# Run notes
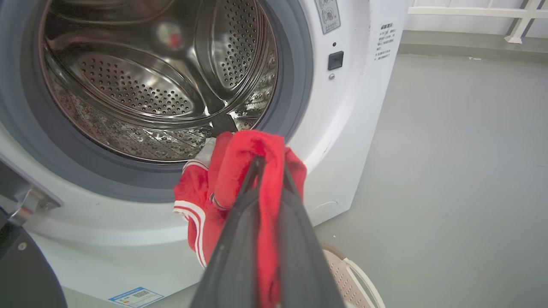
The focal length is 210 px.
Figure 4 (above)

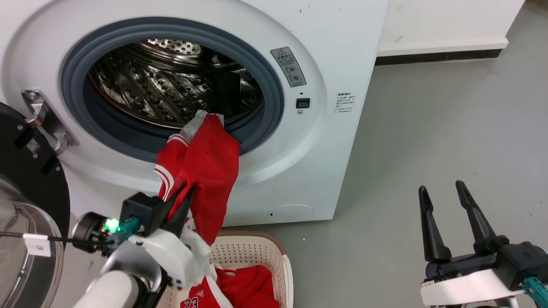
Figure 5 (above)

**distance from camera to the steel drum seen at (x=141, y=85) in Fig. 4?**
56.0 centimeters.

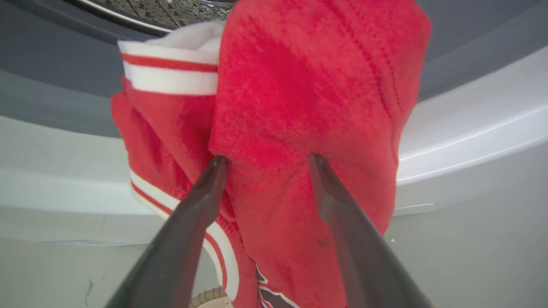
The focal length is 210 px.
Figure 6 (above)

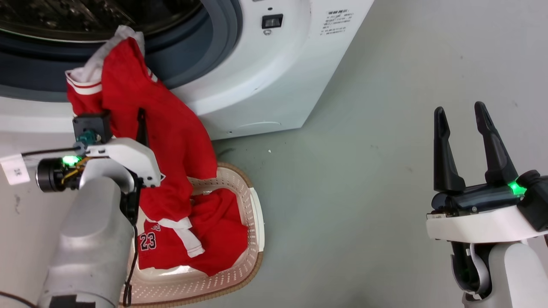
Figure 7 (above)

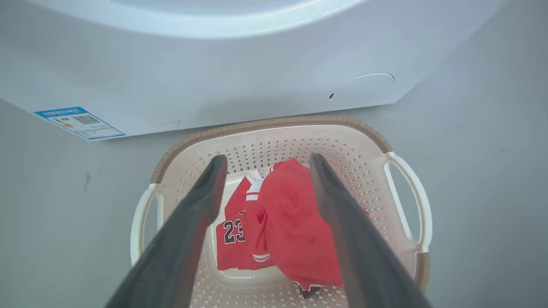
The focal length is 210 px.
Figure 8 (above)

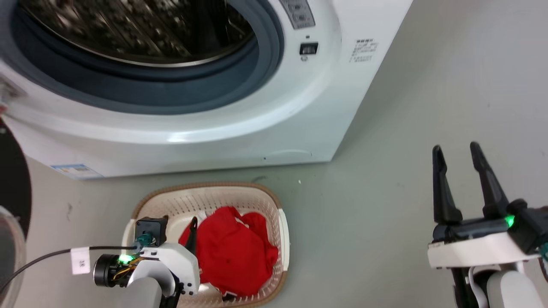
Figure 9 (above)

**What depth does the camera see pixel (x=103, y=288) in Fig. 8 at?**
34.0 centimeters.

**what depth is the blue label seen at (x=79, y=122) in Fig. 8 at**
32.1 centimeters.

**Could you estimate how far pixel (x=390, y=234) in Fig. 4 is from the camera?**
57.7 centimeters.

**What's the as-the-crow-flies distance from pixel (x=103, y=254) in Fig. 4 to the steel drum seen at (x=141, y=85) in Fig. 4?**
42.1 centimeters.

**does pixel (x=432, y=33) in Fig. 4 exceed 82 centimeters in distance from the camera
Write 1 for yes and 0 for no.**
1

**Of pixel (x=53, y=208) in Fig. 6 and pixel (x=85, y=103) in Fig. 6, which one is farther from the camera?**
Pixel (x=53, y=208) in Fig. 6.

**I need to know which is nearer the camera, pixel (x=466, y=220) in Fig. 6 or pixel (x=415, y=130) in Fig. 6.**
Pixel (x=415, y=130) in Fig. 6.

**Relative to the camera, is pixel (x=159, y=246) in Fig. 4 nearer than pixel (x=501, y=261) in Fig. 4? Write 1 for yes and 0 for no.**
1

